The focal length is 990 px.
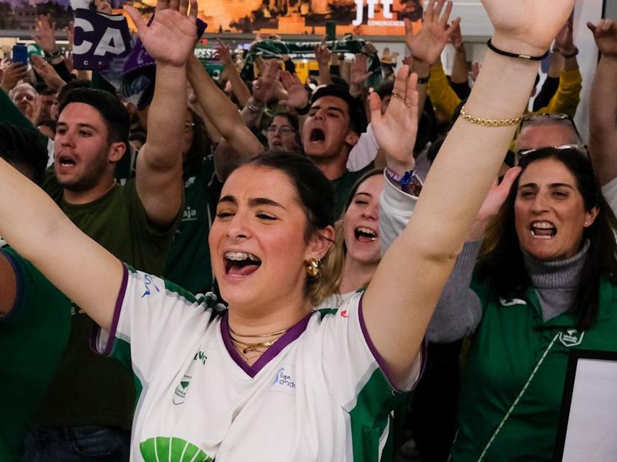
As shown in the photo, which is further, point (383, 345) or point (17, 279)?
point (17, 279)

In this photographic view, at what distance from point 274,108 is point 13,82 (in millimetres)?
1919

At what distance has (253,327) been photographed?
1688 mm

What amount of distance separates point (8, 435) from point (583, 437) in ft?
3.58

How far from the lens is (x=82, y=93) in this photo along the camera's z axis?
9.45 ft

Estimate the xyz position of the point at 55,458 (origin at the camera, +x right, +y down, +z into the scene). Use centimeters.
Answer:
(-68, 61, 260)

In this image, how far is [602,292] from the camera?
2.32 metres

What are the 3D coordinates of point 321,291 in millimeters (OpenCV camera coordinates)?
(22, 109, 1795)

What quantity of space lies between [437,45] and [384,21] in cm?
508

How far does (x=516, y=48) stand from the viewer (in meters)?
1.36

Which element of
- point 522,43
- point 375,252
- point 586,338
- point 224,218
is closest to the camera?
point 522,43

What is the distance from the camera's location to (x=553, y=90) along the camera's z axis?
4.61 meters

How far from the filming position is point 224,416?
1534 millimetres

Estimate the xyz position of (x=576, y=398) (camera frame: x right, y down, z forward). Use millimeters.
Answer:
(480, 302, 1850)

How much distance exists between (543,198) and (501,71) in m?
1.08

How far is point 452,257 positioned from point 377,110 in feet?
1.67

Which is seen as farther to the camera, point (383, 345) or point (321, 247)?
point (321, 247)

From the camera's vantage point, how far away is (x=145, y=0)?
8253 mm

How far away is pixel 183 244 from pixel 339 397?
172cm

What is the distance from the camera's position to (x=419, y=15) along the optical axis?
26.9 feet

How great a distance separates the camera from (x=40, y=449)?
8.59 ft

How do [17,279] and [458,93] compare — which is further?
[458,93]

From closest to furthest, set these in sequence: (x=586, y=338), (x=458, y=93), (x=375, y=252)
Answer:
(x=586, y=338) < (x=375, y=252) < (x=458, y=93)
